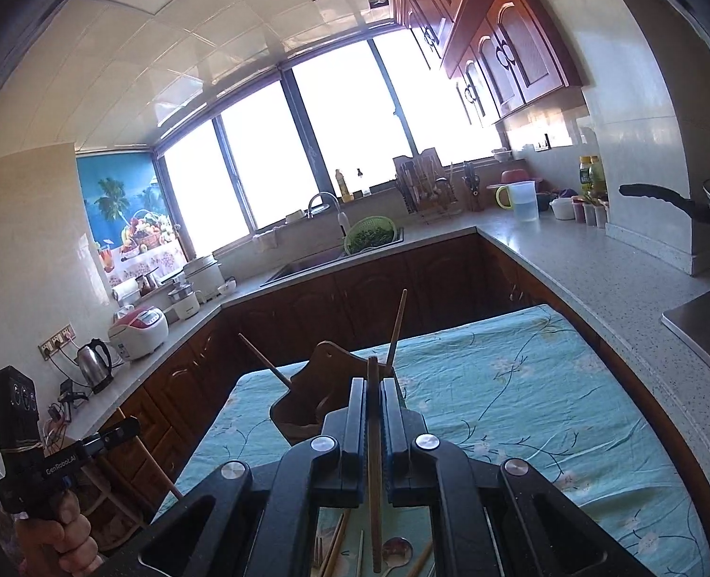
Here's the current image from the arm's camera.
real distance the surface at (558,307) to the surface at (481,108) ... 1.16 metres
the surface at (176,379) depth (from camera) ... 1.06 metres
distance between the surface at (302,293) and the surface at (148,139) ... 1.98 metres
